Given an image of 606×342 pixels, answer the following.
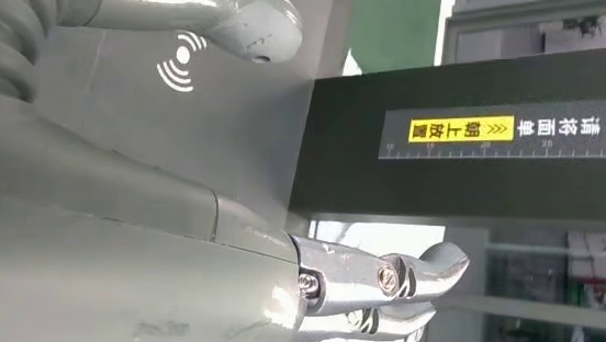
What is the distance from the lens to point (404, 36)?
0.652 m

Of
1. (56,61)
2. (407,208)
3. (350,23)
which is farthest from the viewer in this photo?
(350,23)

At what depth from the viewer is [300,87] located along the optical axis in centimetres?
43.4

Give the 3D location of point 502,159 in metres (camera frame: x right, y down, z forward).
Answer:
(0.144, -0.008, 0.327)

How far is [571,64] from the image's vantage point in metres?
0.321

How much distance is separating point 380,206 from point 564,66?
172 millimetres

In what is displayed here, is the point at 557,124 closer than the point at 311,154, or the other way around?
the point at 557,124

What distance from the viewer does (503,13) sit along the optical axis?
7.778ft

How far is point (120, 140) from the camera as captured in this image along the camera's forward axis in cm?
28.7

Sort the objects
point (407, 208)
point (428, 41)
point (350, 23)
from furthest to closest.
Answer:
point (428, 41)
point (350, 23)
point (407, 208)

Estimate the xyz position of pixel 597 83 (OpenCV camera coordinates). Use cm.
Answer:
(20.6, -6.1, 30.7)

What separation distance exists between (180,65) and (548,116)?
0.258 meters

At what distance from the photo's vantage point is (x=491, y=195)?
1.062 ft

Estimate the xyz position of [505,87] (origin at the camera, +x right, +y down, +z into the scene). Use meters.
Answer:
(0.155, -0.064, 0.344)

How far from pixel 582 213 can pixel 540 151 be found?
0.051 metres

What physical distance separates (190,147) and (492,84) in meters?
0.228

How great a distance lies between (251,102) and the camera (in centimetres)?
38.0

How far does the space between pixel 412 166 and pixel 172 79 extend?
18.6 centimetres

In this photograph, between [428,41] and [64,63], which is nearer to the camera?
[64,63]

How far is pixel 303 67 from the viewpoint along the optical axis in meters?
0.436

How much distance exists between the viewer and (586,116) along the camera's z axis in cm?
30.5

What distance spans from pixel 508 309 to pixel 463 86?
6.915 ft

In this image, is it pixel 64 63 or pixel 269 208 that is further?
pixel 269 208
